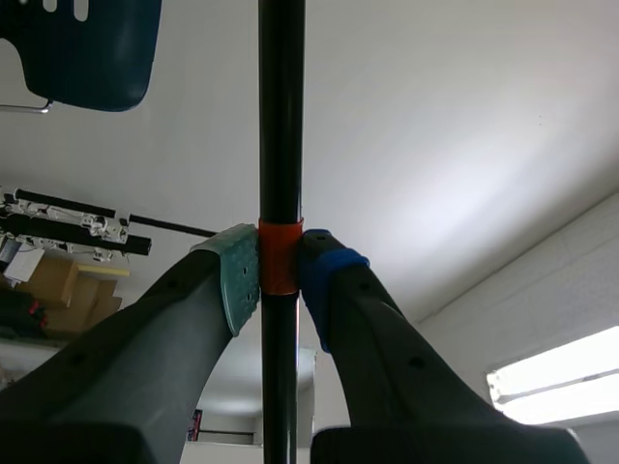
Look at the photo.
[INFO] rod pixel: (281, 127)
